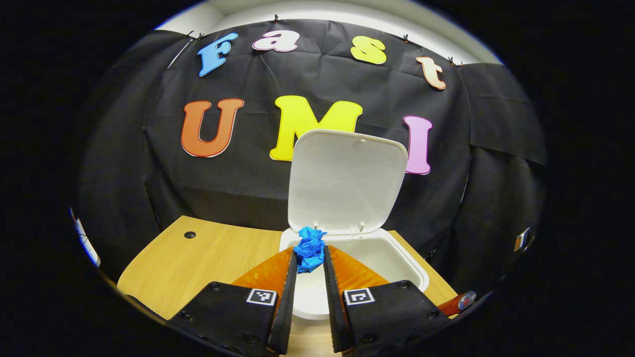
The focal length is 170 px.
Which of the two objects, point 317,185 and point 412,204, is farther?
point 412,204

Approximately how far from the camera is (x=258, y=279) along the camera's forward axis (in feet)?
0.264

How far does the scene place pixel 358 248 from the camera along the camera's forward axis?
0.283 metres

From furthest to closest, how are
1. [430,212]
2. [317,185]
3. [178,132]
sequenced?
[430,212] → [178,132] → [317,185]

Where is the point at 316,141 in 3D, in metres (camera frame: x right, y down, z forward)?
(0.000, -0.058, 0.217)

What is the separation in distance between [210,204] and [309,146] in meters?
0.642

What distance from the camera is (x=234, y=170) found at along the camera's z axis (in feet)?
1.937

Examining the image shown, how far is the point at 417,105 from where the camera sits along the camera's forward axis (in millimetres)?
603

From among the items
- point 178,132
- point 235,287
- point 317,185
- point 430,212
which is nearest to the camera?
point 235,287

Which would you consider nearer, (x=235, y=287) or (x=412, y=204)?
(x=235, y=287)

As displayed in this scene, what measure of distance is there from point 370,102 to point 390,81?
187 mm

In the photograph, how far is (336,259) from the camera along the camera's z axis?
11.6 cm

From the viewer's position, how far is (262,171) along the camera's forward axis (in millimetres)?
606

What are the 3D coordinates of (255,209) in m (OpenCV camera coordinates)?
(-0.265, 0.148, 0.644)

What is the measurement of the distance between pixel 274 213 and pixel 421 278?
24.16 inches

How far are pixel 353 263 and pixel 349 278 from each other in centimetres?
2.2

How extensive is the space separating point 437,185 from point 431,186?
42 millimetres

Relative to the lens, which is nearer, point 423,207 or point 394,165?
point 394,165

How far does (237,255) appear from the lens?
498 mm

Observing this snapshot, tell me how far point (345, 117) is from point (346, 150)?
0.435 metres

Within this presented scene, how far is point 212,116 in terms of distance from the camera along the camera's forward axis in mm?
533

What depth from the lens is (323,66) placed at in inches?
20.86

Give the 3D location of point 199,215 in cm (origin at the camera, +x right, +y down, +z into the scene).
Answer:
(-57.6, 20.6, 62.7)
